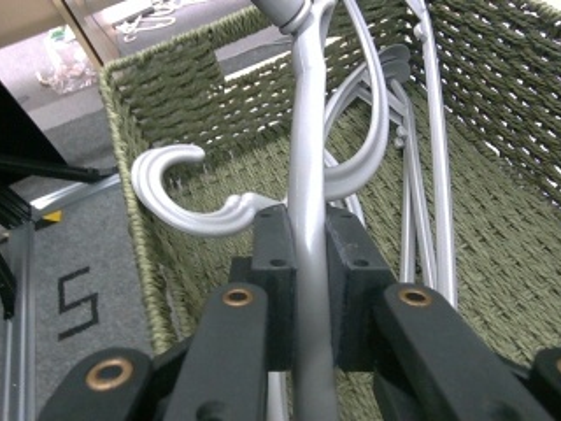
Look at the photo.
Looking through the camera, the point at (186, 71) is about 28.3 centimetres away.
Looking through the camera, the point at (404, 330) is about 6.2 centimetres away.
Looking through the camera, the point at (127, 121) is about 26.0 centimetres away.
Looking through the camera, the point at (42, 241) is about 113.6 centimetres away.
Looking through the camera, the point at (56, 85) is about 163.6 centimetres away.
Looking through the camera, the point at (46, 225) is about 117.0 centimetres away.
